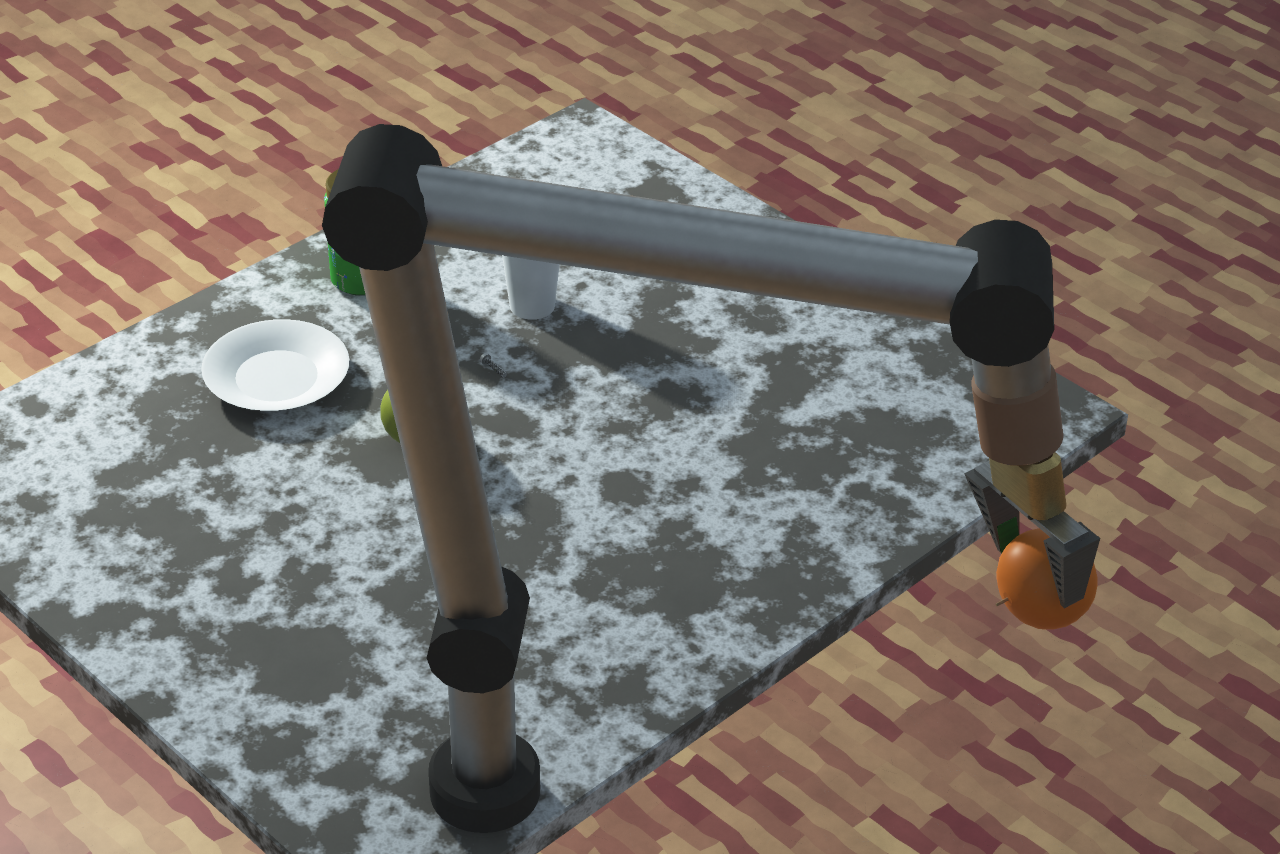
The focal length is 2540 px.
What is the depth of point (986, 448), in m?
1.772
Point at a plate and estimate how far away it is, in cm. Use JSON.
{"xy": [275, 365], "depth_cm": 249.8}
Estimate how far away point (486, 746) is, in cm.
200.3
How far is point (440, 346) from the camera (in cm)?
176.3
